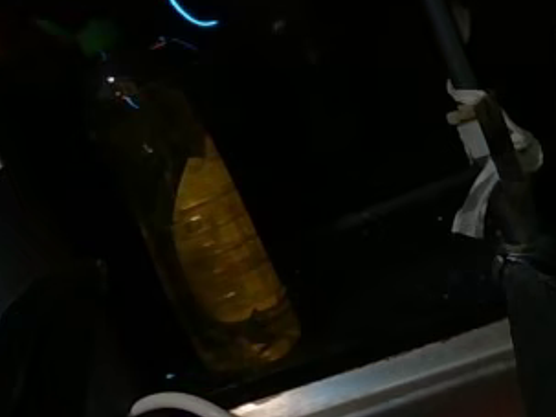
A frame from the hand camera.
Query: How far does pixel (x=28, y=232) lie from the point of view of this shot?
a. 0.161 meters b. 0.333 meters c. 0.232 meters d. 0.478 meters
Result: d. 0.478 meters
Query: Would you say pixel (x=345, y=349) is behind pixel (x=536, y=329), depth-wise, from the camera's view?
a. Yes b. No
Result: a. Yes
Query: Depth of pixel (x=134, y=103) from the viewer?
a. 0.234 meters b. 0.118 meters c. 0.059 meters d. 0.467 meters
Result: d. 0.467 meters
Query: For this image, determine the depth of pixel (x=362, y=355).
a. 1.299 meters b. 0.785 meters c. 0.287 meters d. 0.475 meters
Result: d. 0.475 meters
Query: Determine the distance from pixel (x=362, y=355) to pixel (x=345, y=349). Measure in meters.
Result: 0.013 meters
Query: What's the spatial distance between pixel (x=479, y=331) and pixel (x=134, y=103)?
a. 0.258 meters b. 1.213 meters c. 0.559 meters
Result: a. 0.258 meters
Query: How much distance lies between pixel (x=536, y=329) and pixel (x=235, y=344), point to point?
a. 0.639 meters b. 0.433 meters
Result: b. 0.433 meters
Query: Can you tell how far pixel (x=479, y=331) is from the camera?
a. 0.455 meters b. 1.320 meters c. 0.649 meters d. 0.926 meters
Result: a. 0.455 meters
